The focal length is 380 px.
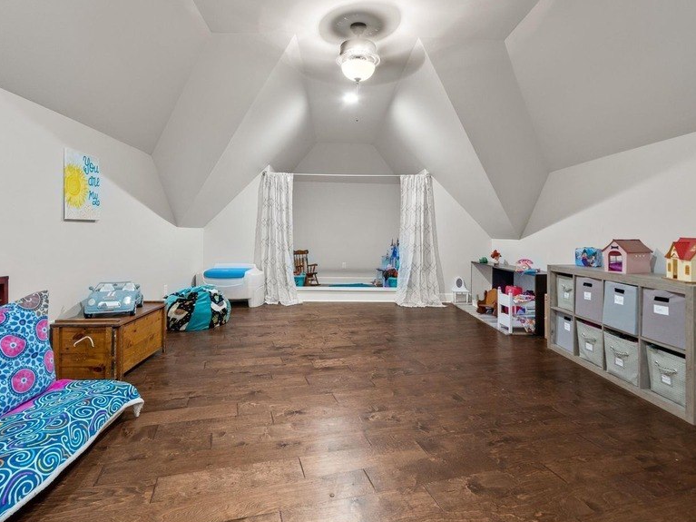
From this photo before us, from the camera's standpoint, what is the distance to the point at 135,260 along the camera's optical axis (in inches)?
151

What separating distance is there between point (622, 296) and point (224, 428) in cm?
279

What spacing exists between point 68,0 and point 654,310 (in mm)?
4013

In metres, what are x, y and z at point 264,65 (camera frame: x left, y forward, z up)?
(0.80, 3.51, 1.89)

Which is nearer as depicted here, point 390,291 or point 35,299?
point 35,299

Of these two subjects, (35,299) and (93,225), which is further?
(93,225)

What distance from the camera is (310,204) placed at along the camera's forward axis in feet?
26.6

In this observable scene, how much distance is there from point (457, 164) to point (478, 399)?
3.08 m

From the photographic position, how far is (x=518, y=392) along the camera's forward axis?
8.75 feet

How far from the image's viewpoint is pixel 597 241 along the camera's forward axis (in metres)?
3.61

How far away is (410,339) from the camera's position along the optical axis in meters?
3.94

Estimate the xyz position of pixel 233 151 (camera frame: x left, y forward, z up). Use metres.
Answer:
(1.33, 4.35, 1.30)

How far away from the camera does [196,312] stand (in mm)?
4292

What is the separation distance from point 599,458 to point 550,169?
3.23 metres

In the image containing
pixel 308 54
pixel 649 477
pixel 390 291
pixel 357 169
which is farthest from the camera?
pixel 357 169

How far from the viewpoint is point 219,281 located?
5.27 m

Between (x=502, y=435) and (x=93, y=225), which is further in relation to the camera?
(x=93, y=225)

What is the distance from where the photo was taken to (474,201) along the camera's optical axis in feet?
17.2

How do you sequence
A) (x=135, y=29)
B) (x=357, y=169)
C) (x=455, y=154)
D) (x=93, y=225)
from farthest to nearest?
(x=357, y=169)
(x=455, y=154)
(x=93, y=225)
(x=135, y=29)

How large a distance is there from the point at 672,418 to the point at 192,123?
449 centimetres

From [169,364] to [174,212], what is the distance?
222cm

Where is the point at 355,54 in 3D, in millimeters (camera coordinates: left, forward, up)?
(-63, 3123, 1789)

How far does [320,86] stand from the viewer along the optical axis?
474cm
